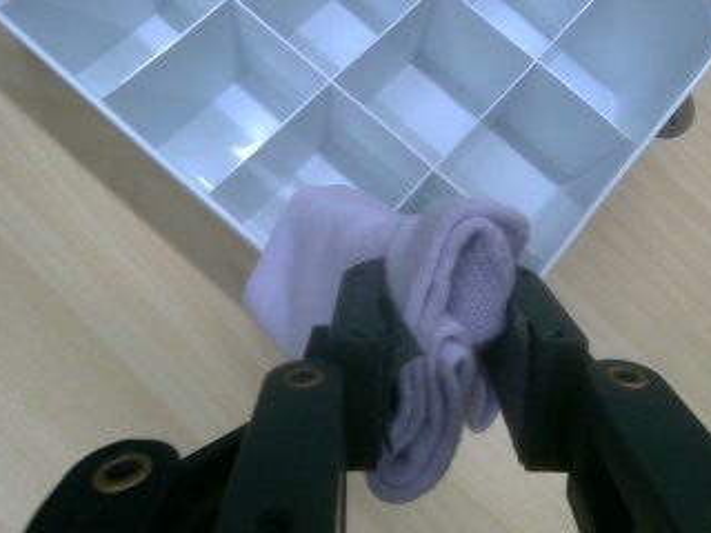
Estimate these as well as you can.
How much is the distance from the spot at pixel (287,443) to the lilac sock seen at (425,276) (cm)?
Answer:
It comes to 3.9 cm.
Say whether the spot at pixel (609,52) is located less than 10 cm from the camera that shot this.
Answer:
No
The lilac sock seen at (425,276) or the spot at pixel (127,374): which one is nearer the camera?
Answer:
The closer one is the lilac sock seen at (425,276).
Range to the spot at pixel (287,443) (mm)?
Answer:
Around 58 mm.
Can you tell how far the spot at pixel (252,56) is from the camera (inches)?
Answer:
The spot at pixel (252,56) sits about 10.1 in away.
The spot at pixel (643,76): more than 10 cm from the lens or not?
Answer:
Yes
